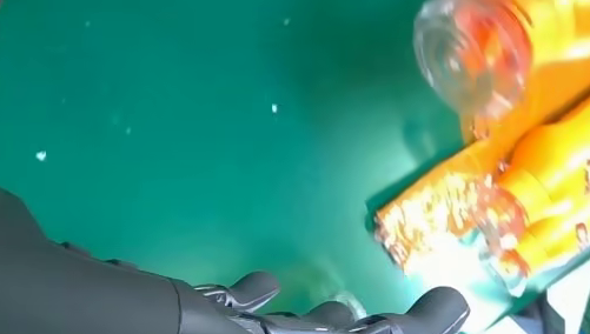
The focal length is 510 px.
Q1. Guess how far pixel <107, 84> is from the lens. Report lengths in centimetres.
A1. 27.1 centimetres

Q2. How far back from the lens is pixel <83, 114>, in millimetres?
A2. 275 millimetres

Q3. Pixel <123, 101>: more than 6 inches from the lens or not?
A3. yes

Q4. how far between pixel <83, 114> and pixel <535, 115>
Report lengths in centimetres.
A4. 37.3 centimetres

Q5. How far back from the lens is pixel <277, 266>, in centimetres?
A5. 42.1 centimetres

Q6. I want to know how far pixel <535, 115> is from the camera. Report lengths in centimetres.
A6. 44.8 centimetres

